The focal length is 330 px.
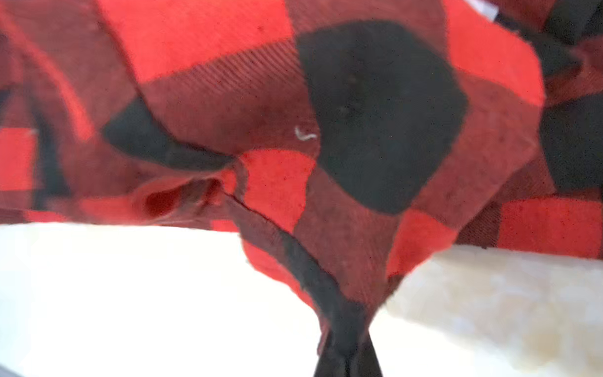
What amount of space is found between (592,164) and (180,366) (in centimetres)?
23.5

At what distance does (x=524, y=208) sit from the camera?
0.131 meters

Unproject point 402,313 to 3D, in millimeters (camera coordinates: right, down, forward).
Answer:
(51, 57, 163)

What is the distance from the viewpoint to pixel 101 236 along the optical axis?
0.816ft

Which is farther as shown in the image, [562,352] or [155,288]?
[155,288]

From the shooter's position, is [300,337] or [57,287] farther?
[57,287]

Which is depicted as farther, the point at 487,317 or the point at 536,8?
the point at 487,317

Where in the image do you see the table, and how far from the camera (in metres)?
(130, 297), 0.236 metres

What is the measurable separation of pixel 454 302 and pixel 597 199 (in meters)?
0.073

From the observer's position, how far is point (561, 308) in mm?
135

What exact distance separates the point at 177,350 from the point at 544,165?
0.719 feet

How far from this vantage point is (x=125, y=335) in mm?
237

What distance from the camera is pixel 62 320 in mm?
262

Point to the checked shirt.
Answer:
[387, 106]

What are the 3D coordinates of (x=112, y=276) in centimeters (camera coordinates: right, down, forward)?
(-12.2, 5.2, 24.3)

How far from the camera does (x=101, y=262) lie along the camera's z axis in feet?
0.814

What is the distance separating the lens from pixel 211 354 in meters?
0.210

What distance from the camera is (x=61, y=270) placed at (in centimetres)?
26.4

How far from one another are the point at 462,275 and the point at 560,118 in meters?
0.077
